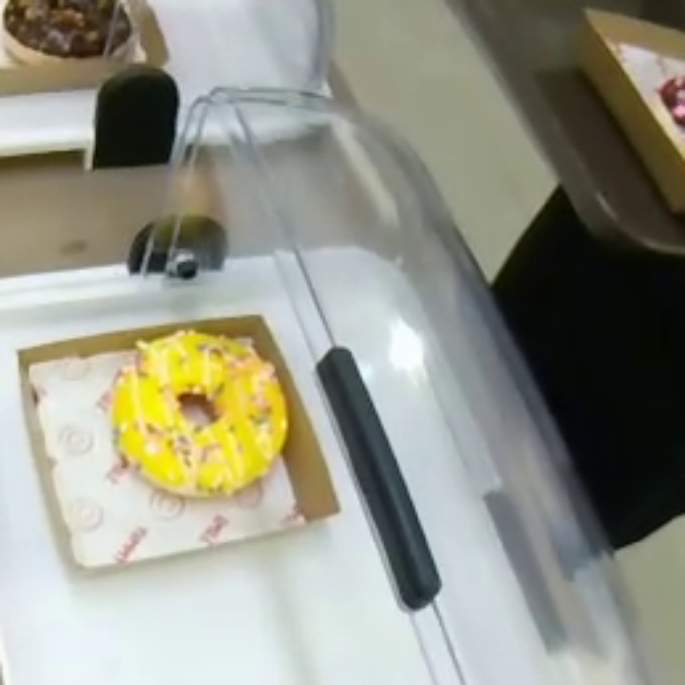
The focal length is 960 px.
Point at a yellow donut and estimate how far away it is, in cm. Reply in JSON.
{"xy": [199, 458], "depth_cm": 48.6}
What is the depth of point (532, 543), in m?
0.521
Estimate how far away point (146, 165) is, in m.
0.615
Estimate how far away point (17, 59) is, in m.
0.624
